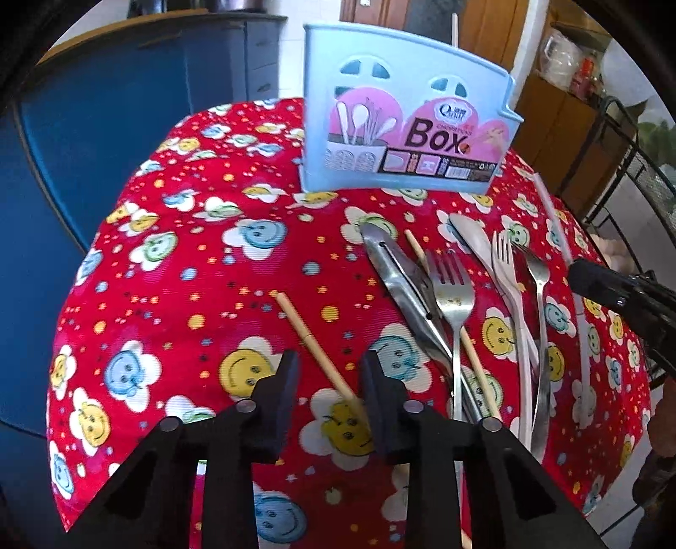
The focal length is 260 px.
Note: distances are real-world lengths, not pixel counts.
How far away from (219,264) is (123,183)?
0.500 meters

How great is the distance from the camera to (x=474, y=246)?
171 millimetres

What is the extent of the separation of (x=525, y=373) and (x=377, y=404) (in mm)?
110

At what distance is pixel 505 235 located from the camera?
7.70 inches

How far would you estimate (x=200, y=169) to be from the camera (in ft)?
0.708

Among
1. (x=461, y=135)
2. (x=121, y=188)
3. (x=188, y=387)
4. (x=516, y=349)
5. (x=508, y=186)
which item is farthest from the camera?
(x=121, y=188)

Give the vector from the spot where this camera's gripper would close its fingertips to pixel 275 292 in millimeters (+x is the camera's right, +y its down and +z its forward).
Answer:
(-32, -33, 15)

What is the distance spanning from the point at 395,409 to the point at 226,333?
0.093 m

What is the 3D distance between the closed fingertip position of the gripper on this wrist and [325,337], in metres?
0.011

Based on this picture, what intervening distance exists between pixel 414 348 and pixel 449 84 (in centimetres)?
17.6

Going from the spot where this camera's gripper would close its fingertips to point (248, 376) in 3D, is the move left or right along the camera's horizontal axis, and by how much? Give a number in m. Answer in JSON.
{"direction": "left", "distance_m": 0.040}

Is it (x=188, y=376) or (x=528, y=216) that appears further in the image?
(x=528, y=216)

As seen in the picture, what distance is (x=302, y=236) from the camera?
15.8 centimetres

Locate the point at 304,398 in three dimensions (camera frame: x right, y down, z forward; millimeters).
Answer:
(-13, 50, 112)

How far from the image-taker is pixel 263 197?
19.6 cm

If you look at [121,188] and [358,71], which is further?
[121,188]

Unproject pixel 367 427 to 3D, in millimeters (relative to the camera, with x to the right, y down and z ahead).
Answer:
(16, 64, 108)

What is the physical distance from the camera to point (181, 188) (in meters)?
0.203

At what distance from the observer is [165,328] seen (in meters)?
0.124

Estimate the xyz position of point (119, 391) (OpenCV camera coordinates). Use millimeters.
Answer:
(-116, 56, 98)

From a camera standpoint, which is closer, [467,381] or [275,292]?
[467,381]

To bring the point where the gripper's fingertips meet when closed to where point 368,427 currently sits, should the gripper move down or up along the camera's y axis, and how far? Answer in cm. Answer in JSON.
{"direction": "down", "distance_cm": 2.9}

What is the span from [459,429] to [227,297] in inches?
5.04

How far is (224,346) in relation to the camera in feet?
0.405

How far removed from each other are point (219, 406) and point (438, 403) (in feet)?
0.353

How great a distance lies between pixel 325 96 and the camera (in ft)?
0.445

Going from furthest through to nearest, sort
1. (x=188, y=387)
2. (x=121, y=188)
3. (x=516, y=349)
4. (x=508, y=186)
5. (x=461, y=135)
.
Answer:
(x=121, y=188) → (x=508, y=186) → (x=461, y=135) → (x=516, y=349) → (x=188, y=387)
